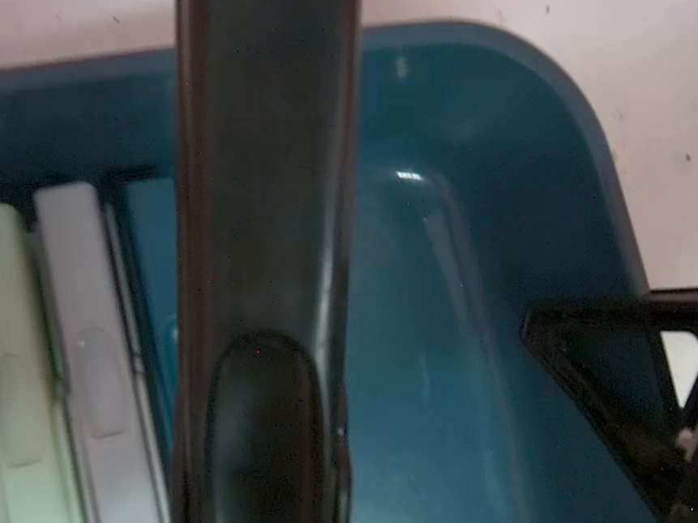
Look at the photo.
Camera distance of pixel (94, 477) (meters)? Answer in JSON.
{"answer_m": 0.158}
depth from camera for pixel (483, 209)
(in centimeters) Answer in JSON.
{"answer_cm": 25.9}
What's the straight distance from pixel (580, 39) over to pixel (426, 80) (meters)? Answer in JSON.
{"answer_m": 0.125}
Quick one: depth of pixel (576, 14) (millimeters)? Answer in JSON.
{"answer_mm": 303}
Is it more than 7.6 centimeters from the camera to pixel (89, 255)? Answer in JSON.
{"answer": true}
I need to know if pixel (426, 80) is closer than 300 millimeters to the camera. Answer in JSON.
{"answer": true}
